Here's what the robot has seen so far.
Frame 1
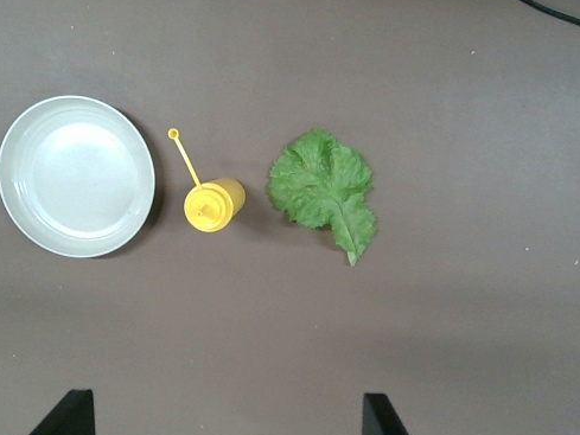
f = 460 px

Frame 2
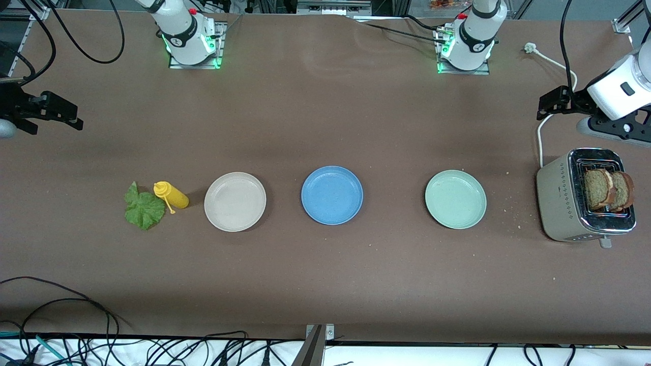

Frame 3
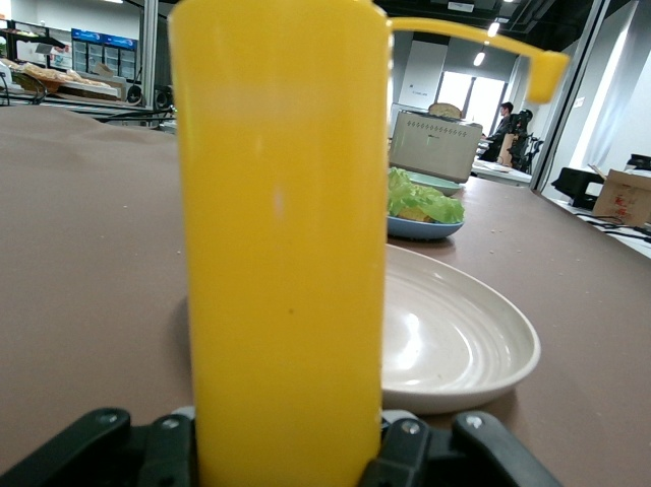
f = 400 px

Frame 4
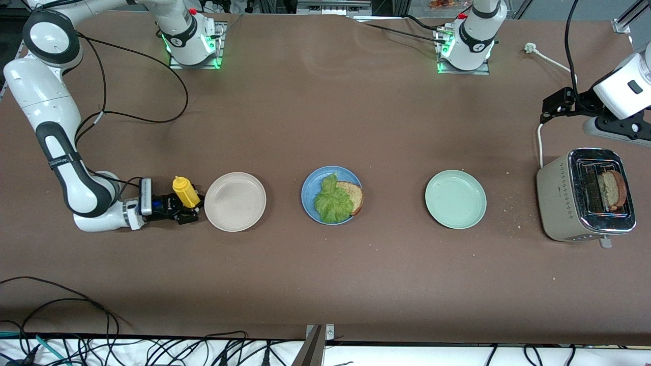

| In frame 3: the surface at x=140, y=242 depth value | 30.4 cm |
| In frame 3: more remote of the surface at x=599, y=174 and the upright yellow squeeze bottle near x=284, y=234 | the surface at x=599, y=174 |
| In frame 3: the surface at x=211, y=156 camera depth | 7.6 cm |
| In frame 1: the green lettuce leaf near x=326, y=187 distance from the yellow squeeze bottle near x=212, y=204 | 18.1 cm |
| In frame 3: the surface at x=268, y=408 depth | 8.1 cm |
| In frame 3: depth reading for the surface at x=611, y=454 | 17.8 cm |
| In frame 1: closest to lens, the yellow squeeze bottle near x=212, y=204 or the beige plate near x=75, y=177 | the yellow squeeze bottle |
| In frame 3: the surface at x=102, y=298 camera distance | 22.0 cm |
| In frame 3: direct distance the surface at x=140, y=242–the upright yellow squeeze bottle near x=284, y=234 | 26.6 cm |
